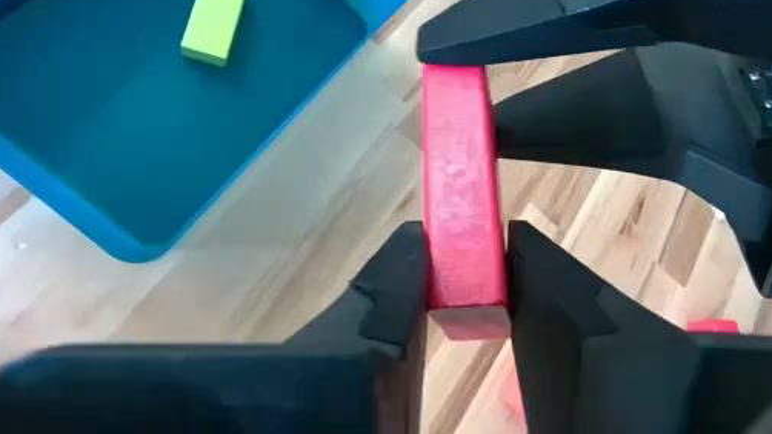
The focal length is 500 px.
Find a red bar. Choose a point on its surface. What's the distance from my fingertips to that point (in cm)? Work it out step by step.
Where the fingertips would meet: pixel (466, 249), depth ≈ 11.0 cm
Red bar: pixel (460, 180), depth ≈ 10.0 cm
Ahead = object depth - fingertip depth = 10.0 - 11.0 = -1.0 cm
Right of the fingertips ≈ -0.2 cm
Down from the fingertips ≈ -1.5 cm
Total distance = √(ahead² + right² + down²) = √((-1.0)² + (-0.2)² + (-1.5)²) = 1.8 cm
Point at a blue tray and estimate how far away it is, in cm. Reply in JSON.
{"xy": [17, 80], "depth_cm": 30.2}
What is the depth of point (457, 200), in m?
0.098
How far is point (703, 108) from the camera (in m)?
0.131
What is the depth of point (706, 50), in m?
0.138
